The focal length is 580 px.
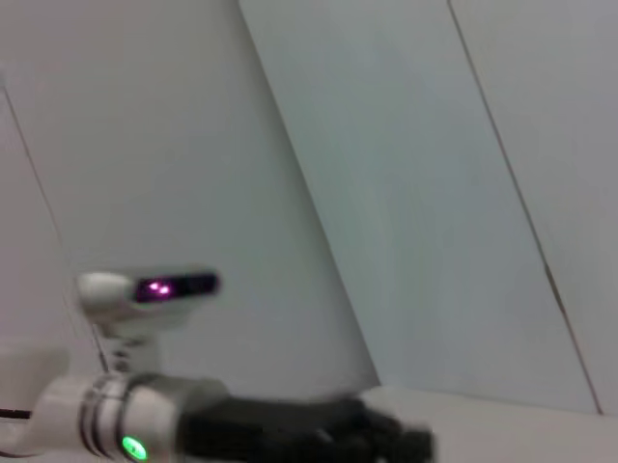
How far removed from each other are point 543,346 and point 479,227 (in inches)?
5.78

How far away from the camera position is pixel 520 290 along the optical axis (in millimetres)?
646

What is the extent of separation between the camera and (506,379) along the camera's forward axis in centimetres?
69.4

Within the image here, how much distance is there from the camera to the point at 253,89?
0.873 m

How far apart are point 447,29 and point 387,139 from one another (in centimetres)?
15.7

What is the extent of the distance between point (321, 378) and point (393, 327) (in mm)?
133

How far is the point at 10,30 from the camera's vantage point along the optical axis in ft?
2.461

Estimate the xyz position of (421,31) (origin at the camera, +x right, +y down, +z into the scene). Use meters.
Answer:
(0.119, -0.226, 0.659)

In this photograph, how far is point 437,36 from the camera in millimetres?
643

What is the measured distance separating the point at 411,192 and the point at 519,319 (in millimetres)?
198

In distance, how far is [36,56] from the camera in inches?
29.79

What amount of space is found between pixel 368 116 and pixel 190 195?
0.268 meters

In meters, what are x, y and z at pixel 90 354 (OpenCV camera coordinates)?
(-0.282, 0.152, 0.739)

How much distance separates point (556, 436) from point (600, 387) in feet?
0.235

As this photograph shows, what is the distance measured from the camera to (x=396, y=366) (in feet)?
2.787

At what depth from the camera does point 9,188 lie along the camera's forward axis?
72.8 cm

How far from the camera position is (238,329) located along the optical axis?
81.9 cm

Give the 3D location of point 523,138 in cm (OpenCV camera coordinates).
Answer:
(21.0, -9.6, 59.5)
